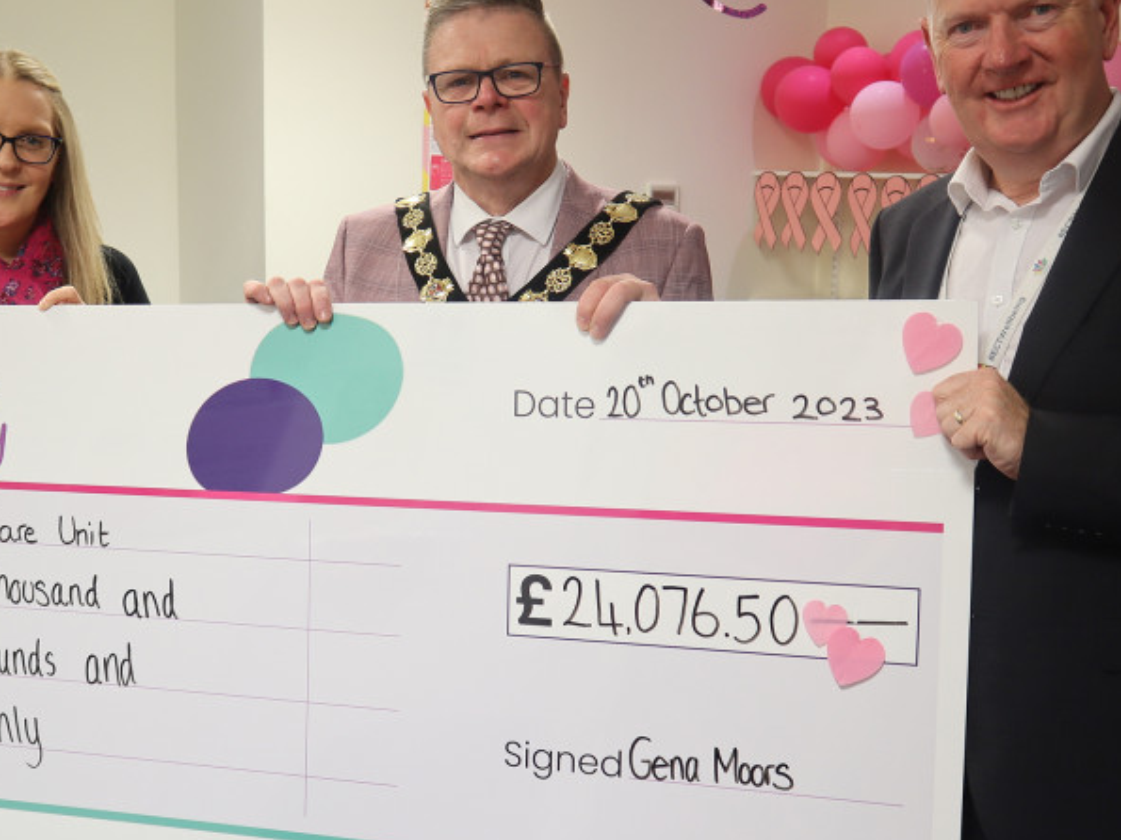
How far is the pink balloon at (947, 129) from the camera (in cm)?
384.2
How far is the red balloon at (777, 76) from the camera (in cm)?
478.1
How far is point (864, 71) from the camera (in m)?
4.43
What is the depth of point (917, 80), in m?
3.97
